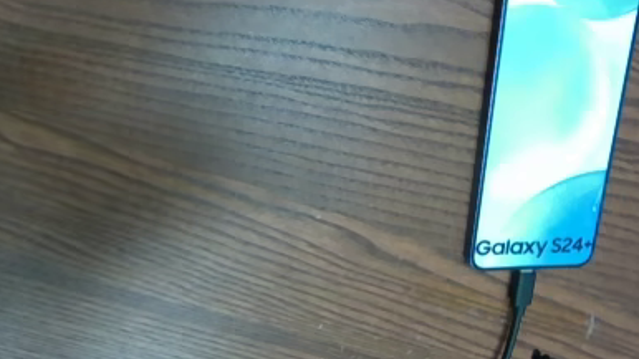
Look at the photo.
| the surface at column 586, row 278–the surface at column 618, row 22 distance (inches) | 5.8 |
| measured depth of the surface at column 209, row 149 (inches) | 10.5 |
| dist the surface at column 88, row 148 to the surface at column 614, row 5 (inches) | 10.8 |
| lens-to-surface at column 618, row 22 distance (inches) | 11.9 |
